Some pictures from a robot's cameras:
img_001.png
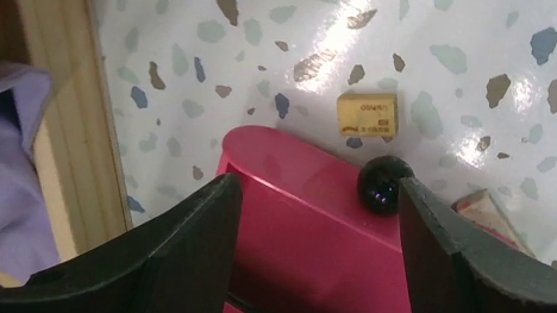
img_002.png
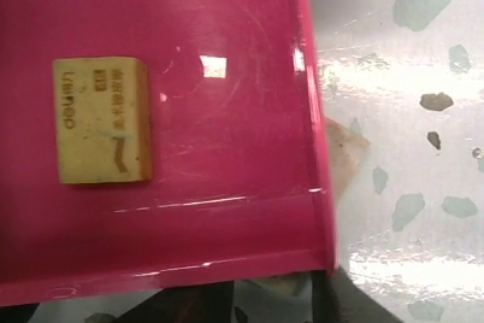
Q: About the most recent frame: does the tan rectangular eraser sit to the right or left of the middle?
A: left
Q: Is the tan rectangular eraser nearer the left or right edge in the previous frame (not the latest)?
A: right
